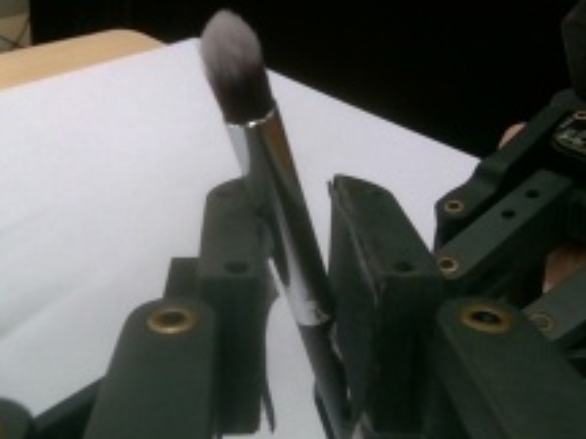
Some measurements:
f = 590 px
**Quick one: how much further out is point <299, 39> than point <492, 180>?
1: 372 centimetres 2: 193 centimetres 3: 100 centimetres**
3: 100 centimetres

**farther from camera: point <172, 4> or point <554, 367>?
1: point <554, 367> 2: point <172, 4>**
2: point <172, 4>

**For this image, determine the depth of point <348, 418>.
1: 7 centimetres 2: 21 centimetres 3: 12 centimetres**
3: 12 centimetres

